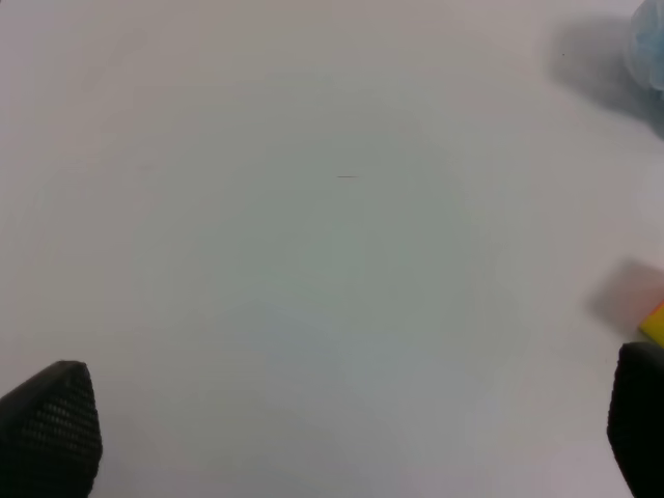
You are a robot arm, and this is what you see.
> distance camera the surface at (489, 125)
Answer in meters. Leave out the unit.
0.486
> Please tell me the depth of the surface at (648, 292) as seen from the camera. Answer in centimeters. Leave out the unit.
41.5
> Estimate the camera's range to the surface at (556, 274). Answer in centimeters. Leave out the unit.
41.9
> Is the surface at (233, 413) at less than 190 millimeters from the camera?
no
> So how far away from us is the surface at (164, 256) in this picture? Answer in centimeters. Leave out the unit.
41.1
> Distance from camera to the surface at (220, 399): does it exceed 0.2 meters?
yes
